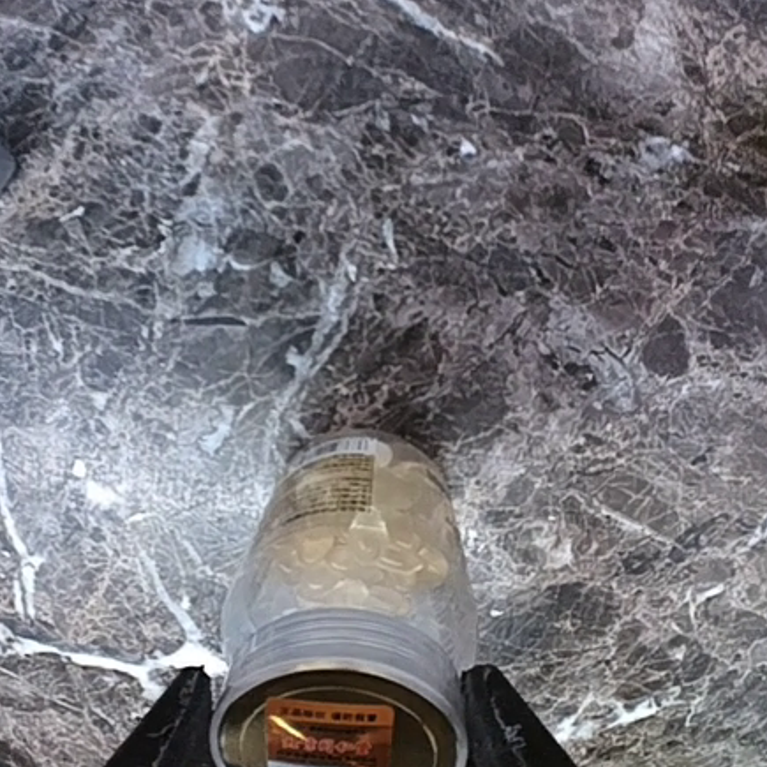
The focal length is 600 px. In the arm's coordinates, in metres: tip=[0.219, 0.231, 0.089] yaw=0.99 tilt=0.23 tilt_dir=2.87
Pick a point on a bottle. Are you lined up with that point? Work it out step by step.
Bottle: pixel (349, 616)
Spot straight below the gripper: (337, 695)
Offset right in the picture: about 0.002 m
Offset up in the picture: about 0.019 m
Picture right, in the arm's axes = (cos(yaw), sin(yaw)) = (cos(0.99), sin(0.99)) = (0.549, 0.836)
Picture up, in the arm's axes = (-sin(yaw), cos(yaw)) = (-0.836, 0.549)
Move = offset right * picture right + offset up * picture up = 0.002 * (0.549, 0.836) + 0.019 * (-0.836, 0.549) = (-0.015, 0.012) m
Goal = tip + move = (0.219, 0.231) + (-0.015, 0.012) = (0.204, 0.243) m
Distance to move = sqrt((-0.015)^2 + 0.012^2) = 0.019 m
Lined up (within 0.02 m)? 0.019 < 0.02, so yes
